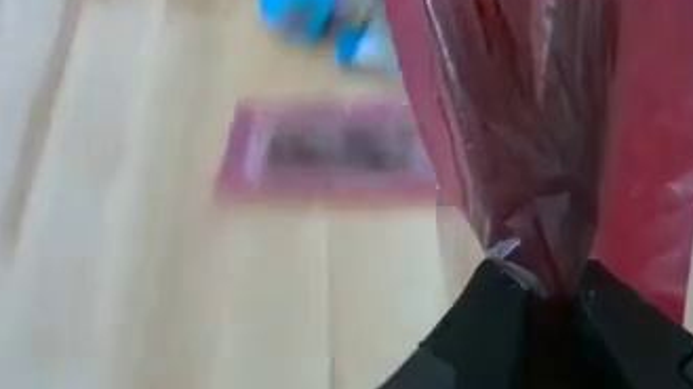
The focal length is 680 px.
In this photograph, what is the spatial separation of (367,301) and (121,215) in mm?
115

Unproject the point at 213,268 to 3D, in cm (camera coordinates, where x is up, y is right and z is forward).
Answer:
(-3.0, -5.2, 29.2)

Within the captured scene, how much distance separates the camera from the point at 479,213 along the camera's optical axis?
0.305ft

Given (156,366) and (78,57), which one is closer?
(156,366)

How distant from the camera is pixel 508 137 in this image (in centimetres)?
8.9

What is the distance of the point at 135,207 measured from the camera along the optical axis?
12.38 inches

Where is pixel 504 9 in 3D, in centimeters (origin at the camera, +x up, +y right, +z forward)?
(2.4, 2.0, 8.4)

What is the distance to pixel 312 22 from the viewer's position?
0.353m

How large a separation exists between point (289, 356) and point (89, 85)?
0.179m

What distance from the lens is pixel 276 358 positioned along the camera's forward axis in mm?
267

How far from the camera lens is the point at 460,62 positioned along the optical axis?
87 mm

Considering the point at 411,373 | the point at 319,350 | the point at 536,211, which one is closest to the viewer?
the point at 411,373

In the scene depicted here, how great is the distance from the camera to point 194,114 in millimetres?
339

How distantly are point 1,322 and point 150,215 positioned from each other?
0.218 feet

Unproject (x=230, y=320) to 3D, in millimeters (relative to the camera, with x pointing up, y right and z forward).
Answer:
(-49, -43, 278)

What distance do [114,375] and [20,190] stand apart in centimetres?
10.4

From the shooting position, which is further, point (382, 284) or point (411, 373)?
point (382, 284)

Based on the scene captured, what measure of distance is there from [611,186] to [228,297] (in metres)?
0.213

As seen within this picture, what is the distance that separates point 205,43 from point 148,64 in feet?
0.095

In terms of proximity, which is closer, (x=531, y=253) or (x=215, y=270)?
(x=531, y=253)

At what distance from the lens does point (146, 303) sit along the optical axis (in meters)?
0.288

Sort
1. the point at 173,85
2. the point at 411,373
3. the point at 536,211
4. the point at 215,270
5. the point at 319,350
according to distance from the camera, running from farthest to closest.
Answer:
the point at 173,85 > the point at 215,270 > the point at 319,350 > the point at 536,211 > the point at 411,373

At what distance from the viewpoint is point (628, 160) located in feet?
0.302
